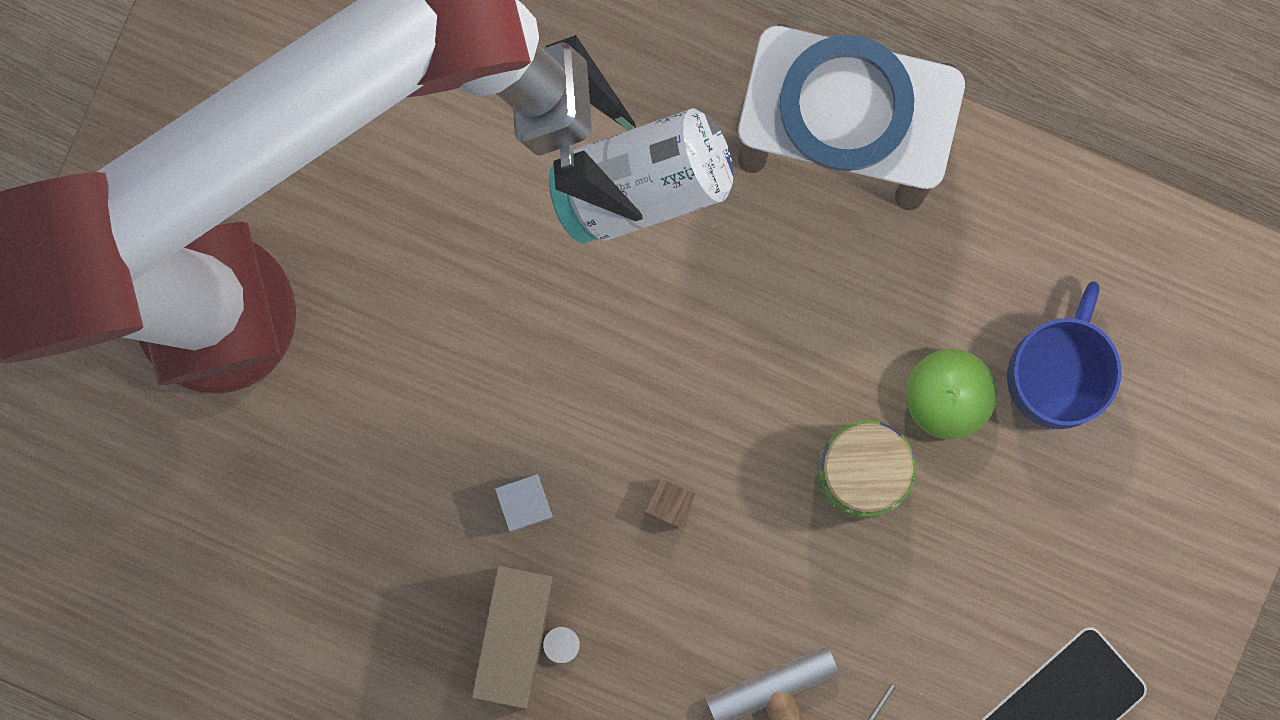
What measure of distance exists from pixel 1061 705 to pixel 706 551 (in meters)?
0.321

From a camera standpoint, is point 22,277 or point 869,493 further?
point 869,493

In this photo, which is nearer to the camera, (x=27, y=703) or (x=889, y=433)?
(x=889, y=433)

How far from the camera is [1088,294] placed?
14.147ft

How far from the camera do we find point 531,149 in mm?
3937

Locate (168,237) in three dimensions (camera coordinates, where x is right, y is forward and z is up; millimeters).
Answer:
(-327, 3645, 85)

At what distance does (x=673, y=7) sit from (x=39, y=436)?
0.639 metres

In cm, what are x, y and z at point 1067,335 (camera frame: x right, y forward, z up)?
(35.6, 437.8, 2.0)

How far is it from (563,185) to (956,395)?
51.7 centimetres

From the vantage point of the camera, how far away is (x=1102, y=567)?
4373 mm

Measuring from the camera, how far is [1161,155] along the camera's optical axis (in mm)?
5163

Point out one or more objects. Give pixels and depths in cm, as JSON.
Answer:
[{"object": "mug", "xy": [1065, 369], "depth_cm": 437.7}]

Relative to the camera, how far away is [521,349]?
438.2 cm

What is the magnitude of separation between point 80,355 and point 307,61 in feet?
2.388

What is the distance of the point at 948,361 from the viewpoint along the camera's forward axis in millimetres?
4321

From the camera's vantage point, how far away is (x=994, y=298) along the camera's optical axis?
438.4 cm

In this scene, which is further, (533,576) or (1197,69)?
(1197,69)

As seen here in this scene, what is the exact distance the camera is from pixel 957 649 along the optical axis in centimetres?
436.9
